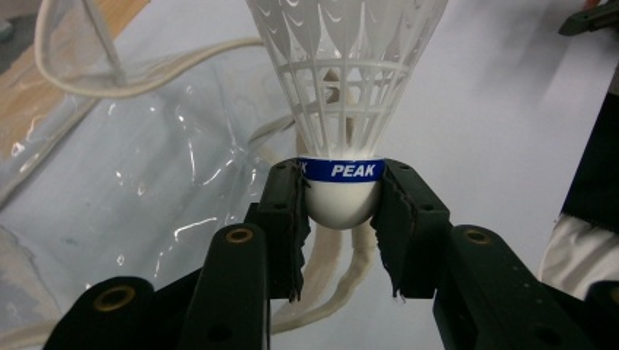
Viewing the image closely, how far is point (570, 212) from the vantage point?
0.342 m

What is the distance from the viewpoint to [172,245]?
0.955 feet

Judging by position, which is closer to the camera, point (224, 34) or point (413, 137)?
point (413, 137)

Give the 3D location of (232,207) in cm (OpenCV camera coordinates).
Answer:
(-7.3, 3.1, 30.1)

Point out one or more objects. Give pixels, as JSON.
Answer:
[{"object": "white plastic shuttlecock", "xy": [343, 88]}]

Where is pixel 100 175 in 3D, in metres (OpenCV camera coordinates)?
(-0.206, 0.000, 0.309)

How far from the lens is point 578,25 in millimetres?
271

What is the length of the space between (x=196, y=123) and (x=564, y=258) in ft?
1.348

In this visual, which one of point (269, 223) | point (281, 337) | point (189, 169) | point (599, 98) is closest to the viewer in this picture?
point (269, 223)

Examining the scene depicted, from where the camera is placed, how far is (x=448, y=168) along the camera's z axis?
0.319 meters

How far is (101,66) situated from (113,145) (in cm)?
9.4

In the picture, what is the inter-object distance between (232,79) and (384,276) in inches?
9.97

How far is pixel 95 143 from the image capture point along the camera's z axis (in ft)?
1.043

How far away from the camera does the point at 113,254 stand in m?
0.290

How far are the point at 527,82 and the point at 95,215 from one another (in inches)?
18.42

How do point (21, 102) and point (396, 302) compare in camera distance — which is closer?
point (396, 302)

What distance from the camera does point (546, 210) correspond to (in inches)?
12.14

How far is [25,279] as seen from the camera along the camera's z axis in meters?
0.282
